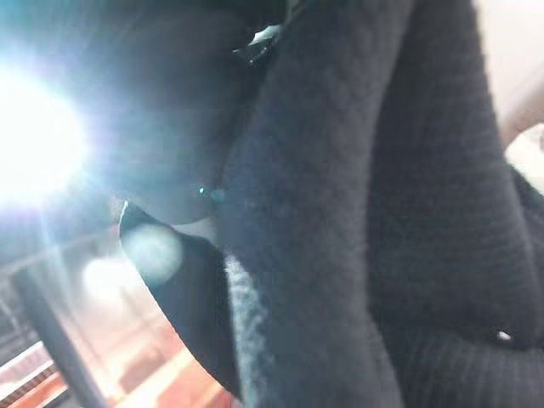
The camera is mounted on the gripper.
Q1. What depth does the camera see point (87,87) at? Measure in m.
A1. Its depth is about 0.049 m.

Q2. Tell me the distance between the camera and point (301,186). Measure in m.
A2. Close to 0.045 m.

Q3. I want to know how far point (61,127) is from the camera. Measure in m.
A3. Depth: 0.054 m.

